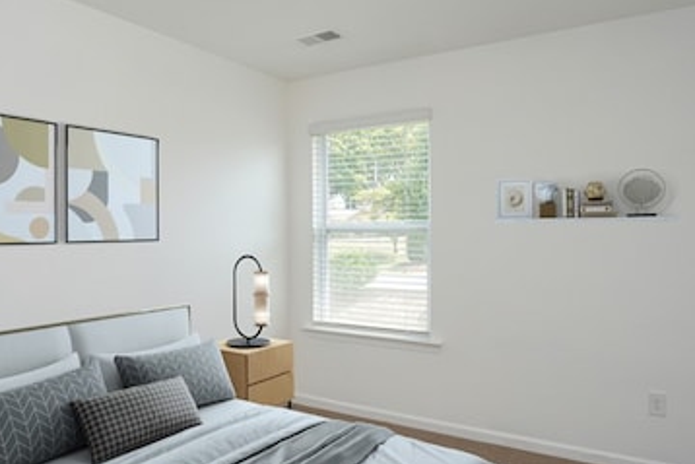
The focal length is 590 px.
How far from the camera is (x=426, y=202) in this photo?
4434 millimetres

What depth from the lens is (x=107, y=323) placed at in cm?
311

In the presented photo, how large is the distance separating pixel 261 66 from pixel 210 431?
286cm

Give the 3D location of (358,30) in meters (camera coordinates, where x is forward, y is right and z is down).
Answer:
(3.75, 0.05, -1.29)

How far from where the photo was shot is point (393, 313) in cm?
458

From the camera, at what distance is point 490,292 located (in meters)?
4.17

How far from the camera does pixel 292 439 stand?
2.56 m

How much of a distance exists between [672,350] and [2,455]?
140 inches

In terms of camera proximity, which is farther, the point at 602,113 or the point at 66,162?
the point at 602,113

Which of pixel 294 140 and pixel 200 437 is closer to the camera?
pixel 200 437

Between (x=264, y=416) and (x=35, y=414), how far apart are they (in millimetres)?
1076

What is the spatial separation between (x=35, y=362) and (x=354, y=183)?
276cm

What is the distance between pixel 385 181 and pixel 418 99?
2.15 feet

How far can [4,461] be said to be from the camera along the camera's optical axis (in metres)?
2.09

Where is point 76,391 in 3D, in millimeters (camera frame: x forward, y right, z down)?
(2458, -1187, 696)

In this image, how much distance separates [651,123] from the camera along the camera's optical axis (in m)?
3.71

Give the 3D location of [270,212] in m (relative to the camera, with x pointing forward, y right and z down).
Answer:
(4.72, -0.64, -0.16)

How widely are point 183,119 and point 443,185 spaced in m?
1.89

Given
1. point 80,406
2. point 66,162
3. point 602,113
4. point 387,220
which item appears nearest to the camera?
point 80,406

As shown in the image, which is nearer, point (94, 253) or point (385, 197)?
point (94, 253)

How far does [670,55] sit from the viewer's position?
12.0 feet

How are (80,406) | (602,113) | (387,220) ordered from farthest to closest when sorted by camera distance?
(387,220)
(602,113)
(80,406)

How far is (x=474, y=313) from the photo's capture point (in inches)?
166
